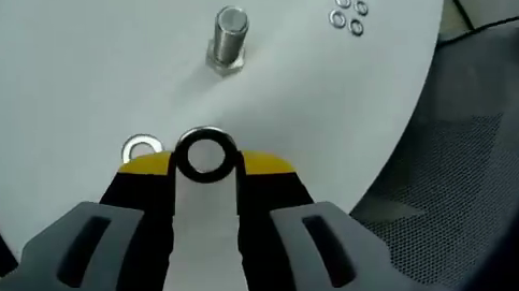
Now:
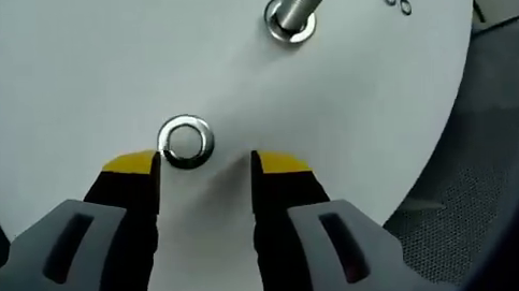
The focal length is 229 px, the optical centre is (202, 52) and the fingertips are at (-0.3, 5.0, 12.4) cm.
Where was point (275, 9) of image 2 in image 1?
[214, 42]
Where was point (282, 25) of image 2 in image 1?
[218, 58]
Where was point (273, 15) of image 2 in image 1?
[212, 50]
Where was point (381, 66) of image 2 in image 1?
[324, 87]
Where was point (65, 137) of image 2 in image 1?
[52, 152]
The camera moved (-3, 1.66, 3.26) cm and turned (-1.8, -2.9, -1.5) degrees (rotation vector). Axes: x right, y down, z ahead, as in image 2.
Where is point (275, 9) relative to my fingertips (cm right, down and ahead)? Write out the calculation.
Same point in image 1: (214, 42)
Lens distortion: too large to triangulate
Estimated depth ≈ 14.7 cm
Right of the camera ≈ 4.9 cm
Down from the camera ≈ -2.9 cm
From the fingertips = (right, down, depth) − fingertips = (4.9, -2.9, 14.7) − (-0.3, 5.0, 12.4) = (5.2, -7.9, 2.3) cm
Is that point where the fingertips would close? no
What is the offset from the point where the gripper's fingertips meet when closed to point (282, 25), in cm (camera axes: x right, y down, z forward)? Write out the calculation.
Same point in image 1: (218, 58)
Lens distortion: small
Without the rotation = (218, 58) rotated by (1.8, 2.9, 1.5) degrees = (230, 51)
Shift in x = 230 − 282 = -52 px
Pixels from centre = 230 − 202 = 28 px
Depth = (focal length × move right − pixels from centre × move ahead) ÷ shift = (229 × (-3) − 28 × 3.26) ÷ (-52) = (-687 − 91.28) ÷ (-52) = -778.28 ÷ (-52) = 15.0 cm
Right of the camera ≈ 5.5 cm
Down from the camera ≈ -1.9 cm
From the fingertips = (right, down, depth) − fingertips = (5.5, -1.9, 15.0) − (-0.3, 5.0, 12.4) = (5.8, -6.9, 2.6) cm
Is that point where the fingertips would close? no
